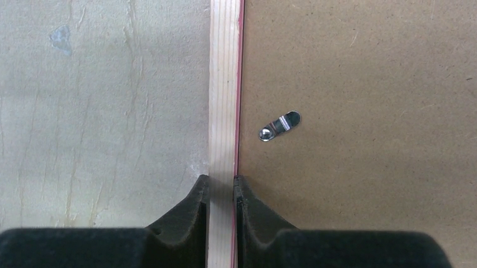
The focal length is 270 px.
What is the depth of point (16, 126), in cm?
19.6
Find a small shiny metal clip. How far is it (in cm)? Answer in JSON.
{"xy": [285, 124], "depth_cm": 14.3}
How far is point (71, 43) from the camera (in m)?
0.168
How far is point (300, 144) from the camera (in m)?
0.146
